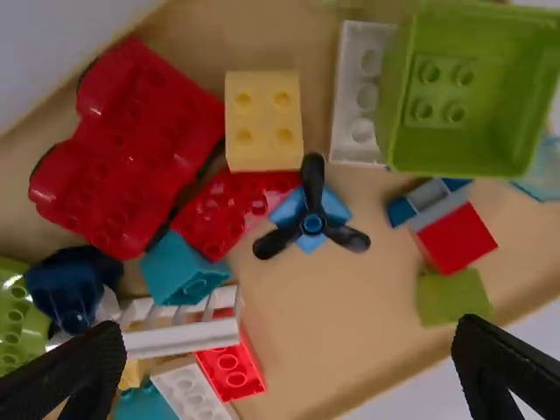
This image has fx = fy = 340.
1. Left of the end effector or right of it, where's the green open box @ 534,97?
Right.
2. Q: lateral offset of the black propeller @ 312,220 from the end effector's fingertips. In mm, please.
Right by 12 mm.
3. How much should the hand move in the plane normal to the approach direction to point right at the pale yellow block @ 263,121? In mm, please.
Left by 11 mm; up by 44 mm.
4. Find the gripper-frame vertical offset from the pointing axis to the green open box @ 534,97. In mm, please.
Up by 54 mm.
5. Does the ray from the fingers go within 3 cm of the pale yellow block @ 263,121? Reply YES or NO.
NO.
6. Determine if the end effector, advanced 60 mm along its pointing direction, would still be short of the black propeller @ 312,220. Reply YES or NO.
YES.
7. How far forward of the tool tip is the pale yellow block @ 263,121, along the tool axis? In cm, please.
7.9 cm.
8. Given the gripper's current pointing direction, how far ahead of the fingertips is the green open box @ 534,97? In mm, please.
75 mm.
